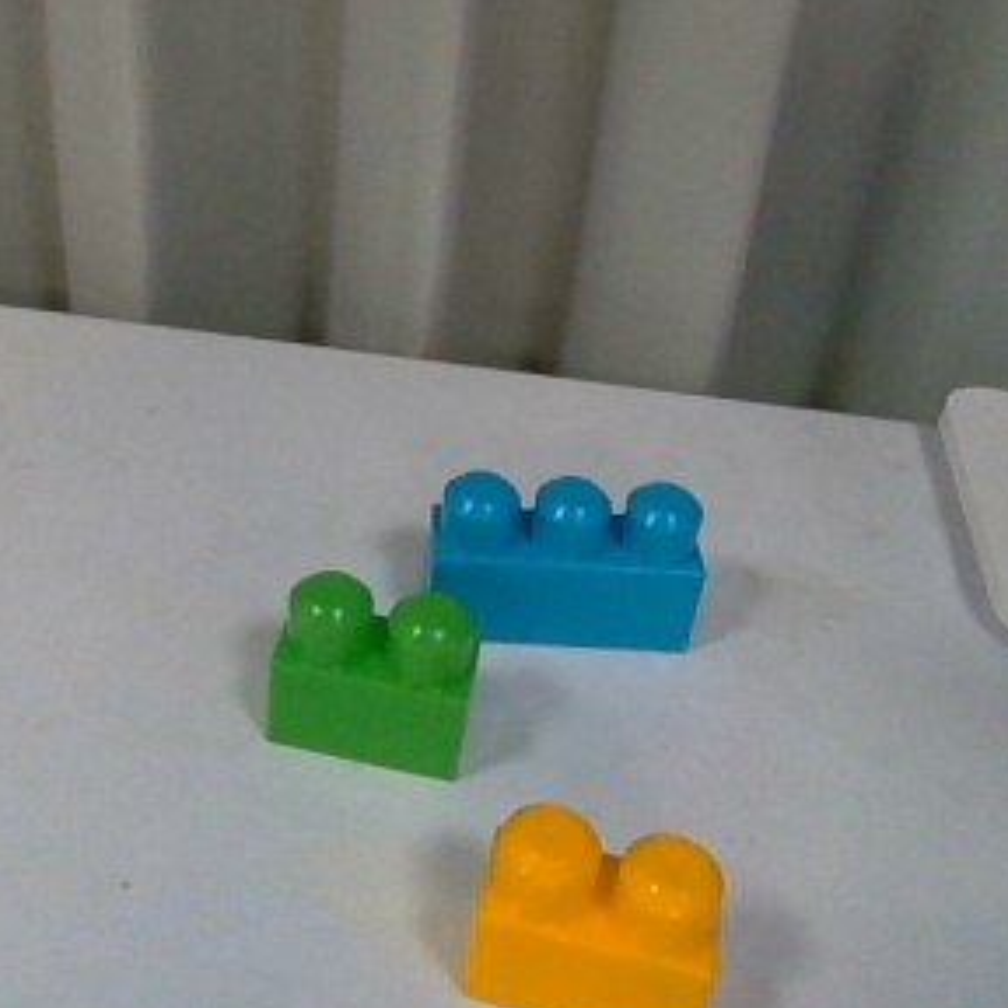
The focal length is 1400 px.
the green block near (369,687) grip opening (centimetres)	6.4
